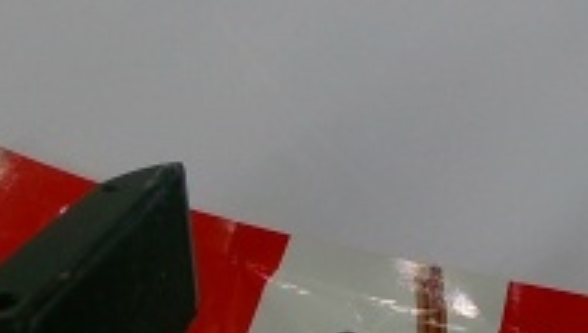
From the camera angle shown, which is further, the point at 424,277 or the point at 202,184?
the point at 202,184

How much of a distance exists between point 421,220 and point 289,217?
0.119ft

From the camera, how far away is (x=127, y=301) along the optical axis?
0.081 metres

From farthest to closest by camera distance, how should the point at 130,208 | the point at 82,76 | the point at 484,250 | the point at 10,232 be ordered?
the point at 82,76, the point at 10,232, the point at 484,250, the point at 130,208

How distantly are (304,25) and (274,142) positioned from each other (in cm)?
5.0

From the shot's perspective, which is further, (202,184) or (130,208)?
(202,184)

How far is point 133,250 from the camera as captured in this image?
8.2cm

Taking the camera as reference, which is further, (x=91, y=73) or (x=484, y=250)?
(x=91, y=73)

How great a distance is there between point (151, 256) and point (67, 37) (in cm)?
19.2

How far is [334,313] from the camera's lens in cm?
15.0

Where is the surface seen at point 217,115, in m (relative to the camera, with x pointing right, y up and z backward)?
(-0.023, 0.016, -0.211)

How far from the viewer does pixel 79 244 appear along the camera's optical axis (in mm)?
77

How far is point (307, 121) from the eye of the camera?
19.8cm

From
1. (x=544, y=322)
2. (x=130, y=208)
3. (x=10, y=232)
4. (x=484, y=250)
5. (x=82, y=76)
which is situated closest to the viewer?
(x=130, y=208)

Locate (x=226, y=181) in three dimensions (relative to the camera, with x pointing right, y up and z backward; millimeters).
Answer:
(-18, -4, -194)

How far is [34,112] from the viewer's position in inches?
9.31

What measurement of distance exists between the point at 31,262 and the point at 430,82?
14.1 cm

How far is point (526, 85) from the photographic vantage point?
0.181m

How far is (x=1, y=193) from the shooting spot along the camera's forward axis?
19.5cm

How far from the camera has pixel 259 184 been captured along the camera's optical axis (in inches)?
7.46

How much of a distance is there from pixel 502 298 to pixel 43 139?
159 millimetres

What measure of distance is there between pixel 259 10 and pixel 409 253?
4.48 inches

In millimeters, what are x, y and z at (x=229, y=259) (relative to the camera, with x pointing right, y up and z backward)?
(-16, -24, -172)
